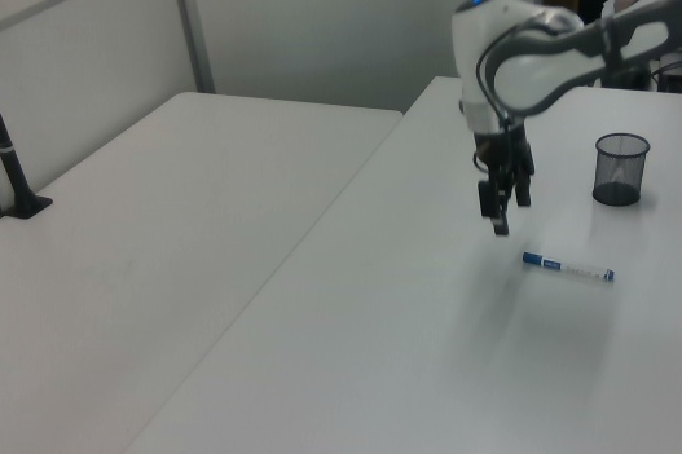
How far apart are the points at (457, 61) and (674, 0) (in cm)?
30.7
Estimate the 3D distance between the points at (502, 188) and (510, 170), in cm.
3.1
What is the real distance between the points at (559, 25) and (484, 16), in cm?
9.8
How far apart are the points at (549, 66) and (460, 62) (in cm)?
17.4
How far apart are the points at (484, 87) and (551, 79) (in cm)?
15.1
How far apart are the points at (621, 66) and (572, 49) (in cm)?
6.0
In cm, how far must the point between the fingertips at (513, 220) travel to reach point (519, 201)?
4.5
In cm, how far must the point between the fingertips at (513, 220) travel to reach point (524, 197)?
4.7
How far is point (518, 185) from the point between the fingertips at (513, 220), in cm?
5.8
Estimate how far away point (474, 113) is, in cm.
111.1
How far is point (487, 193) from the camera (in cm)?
114.7
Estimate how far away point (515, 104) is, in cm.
97.8
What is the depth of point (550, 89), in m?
0.956
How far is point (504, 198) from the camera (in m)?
1.172
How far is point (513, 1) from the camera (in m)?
1.032
